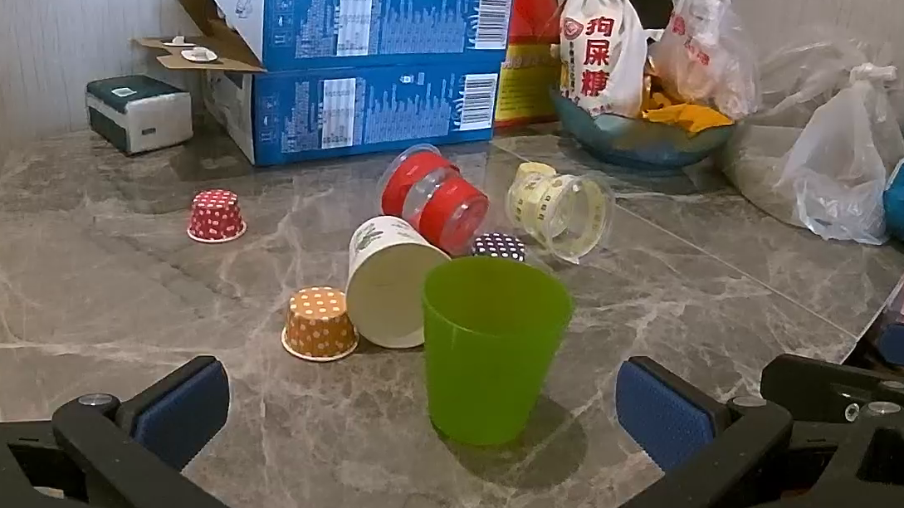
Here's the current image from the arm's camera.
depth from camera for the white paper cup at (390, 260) 14.6 in from the camera.
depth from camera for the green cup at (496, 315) About 12.9 in.
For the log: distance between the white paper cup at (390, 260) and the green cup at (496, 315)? 3.0 in
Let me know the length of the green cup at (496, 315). I make the green cup at (496, 315) about 3.9 in.
